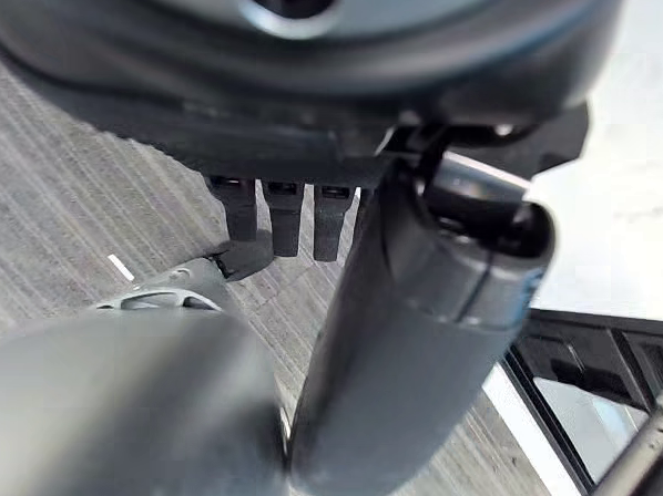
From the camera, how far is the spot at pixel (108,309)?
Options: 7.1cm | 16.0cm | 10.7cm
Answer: 10.7cm
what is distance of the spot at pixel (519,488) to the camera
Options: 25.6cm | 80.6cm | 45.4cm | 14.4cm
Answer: 80.6cm
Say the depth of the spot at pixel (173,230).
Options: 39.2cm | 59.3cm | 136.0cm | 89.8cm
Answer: 59.3cm
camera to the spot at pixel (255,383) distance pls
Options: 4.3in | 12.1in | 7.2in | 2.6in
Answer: 4.3in
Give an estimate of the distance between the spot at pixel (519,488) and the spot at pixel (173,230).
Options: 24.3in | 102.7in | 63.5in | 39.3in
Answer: 39.3in
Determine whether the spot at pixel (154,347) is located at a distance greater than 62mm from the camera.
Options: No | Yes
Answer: Yes
